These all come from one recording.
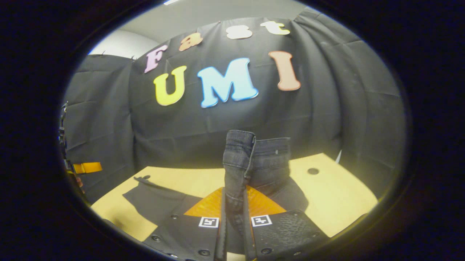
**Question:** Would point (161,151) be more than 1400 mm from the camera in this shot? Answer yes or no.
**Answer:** No.

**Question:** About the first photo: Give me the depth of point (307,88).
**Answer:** 436 mm.

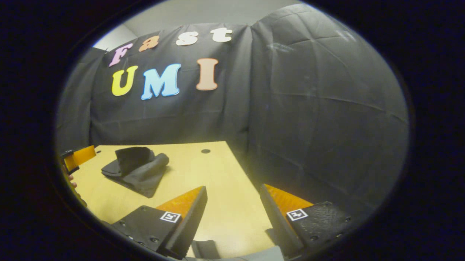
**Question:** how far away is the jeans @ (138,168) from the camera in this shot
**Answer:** 327 mm.

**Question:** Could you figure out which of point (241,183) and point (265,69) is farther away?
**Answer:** Point (265,69).

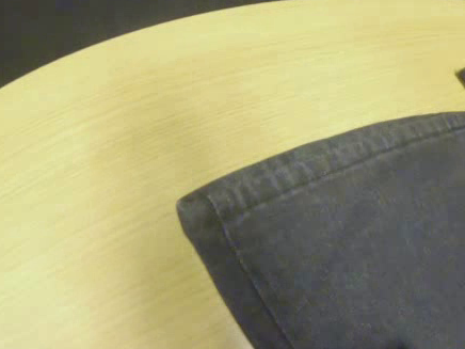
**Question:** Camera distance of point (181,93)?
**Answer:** 230 mm.

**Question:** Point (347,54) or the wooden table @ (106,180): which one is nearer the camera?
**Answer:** The wooden table @ (106,180).

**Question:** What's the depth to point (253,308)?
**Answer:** 162 mm.

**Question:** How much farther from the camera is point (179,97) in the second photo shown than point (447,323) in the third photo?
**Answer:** 708 mm.

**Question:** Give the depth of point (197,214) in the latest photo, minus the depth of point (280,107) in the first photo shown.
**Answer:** -292 mm.

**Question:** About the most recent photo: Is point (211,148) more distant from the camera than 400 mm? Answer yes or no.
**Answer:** No.

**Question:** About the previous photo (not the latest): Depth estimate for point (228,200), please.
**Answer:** 318 mm.

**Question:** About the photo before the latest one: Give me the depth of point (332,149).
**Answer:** 361 mm.

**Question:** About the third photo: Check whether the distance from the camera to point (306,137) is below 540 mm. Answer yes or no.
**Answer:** Yes.

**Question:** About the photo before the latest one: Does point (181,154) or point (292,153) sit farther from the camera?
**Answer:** Point (181,154).

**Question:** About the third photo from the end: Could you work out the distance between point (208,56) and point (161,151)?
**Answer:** 680 mm.

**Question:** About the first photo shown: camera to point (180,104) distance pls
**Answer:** 545 mm.

